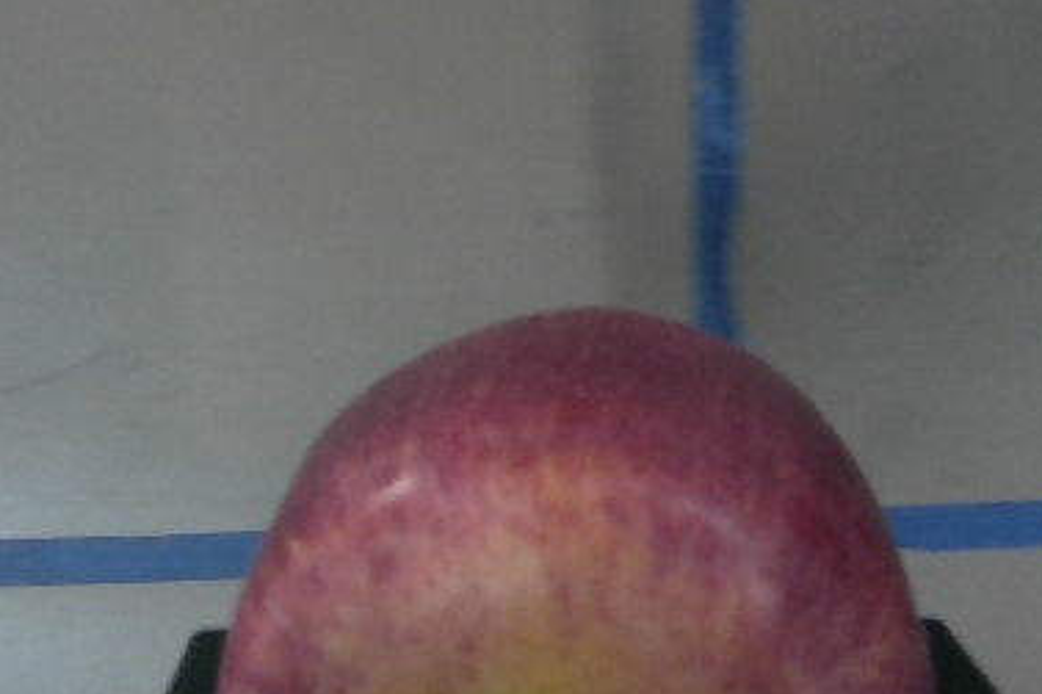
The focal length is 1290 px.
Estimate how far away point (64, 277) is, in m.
0.270
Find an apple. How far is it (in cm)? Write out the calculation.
Pixel: (576, 620)
Edge pixels: (244, 593), (907, 593)
Span in the image = 907 - 244 = 663 px
Actual span: about 6.9 cm
Depth = focal length * actual span / span in the image = 1290 * 6.9 / 663 = 13.4 cm
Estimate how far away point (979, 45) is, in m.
0.272
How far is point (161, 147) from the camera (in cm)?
27.0
